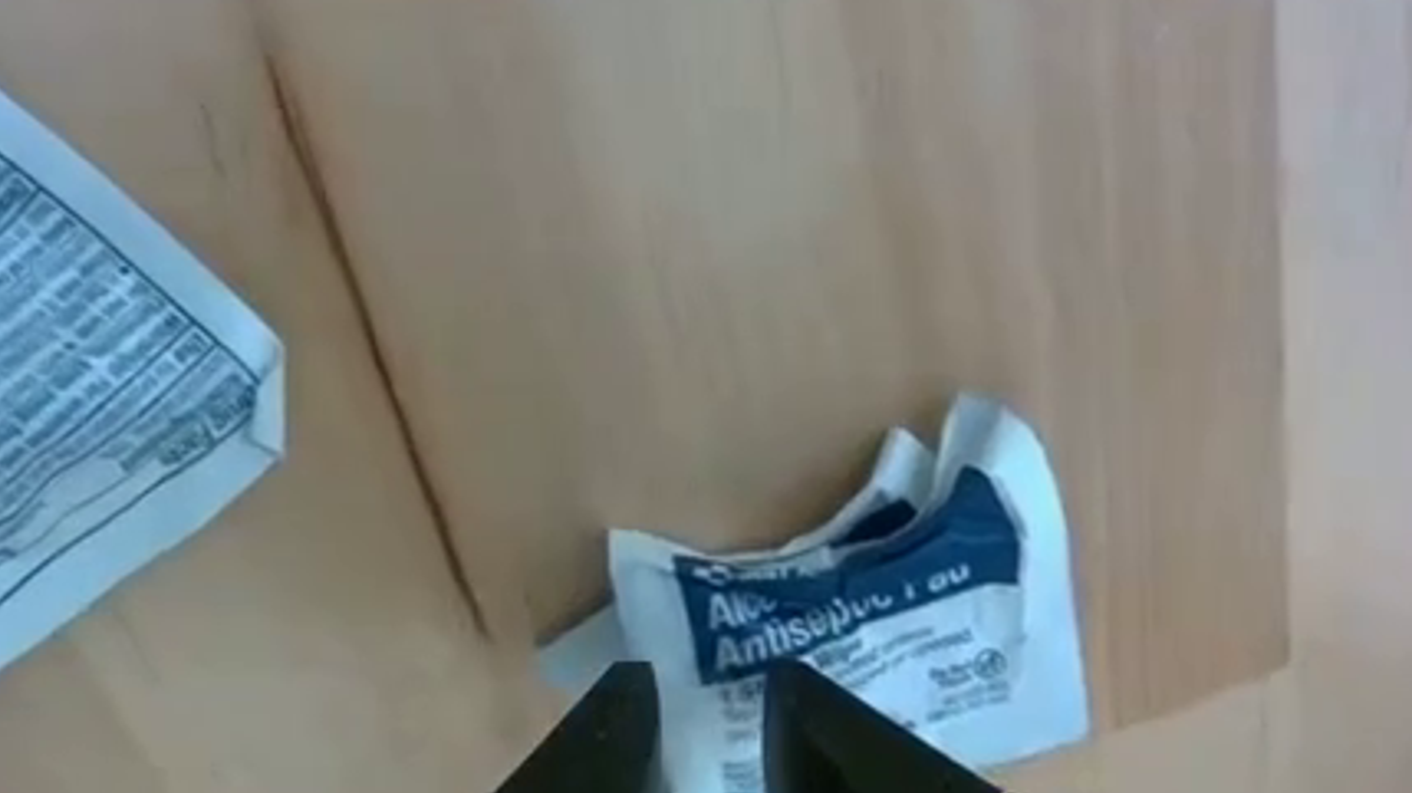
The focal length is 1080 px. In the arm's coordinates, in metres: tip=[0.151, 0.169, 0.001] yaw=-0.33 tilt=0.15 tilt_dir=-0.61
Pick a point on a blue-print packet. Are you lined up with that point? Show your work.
Blue-print packet: pixel (854, 623)
Going straight down, the gripper lands at: (726, 683)
Error right in the image: about 0.014 m
Error up in the image: about 0.006 m
Image right, in the arm's axes = (cos(yaw), sin(yaw)) = (cos(-0.33), sin(-0.33)) = (0.946, -0.324)
Image up, in the arm's axes = (-sin(yaw), cos(yaw)) = (0.324, 0.946)
Move = error right * image right + error up * image up = 0.014 * (0.946, -0.324) + 0.006 * (0.324, 0.946) = (0.015, 0.001) m
New position = tip + move = (0.151, 0.169) + (0.015, 0.001) = (0.166, 0.170) m
Distance to move = sqrt(0.015^2 + 0.001^2) = 0.015 m
Lined up (within 0.02 m)? 0.015 < 0.02, so yes
